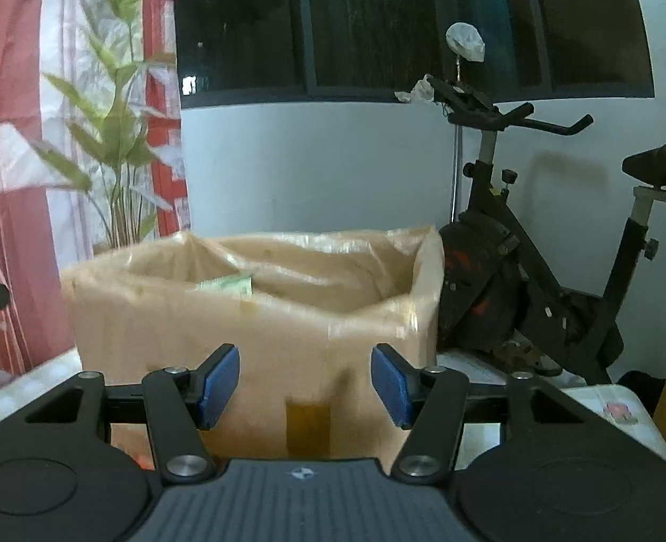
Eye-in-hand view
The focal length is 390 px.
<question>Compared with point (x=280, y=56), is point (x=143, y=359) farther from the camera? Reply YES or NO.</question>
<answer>NO</answer>
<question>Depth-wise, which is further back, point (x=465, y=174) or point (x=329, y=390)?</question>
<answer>Point (x=465, y=174)</answer>
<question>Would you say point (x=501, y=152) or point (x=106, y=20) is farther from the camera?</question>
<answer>Point (x=501, y=152)</answer>
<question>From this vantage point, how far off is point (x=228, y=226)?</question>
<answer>4 ft</answer>
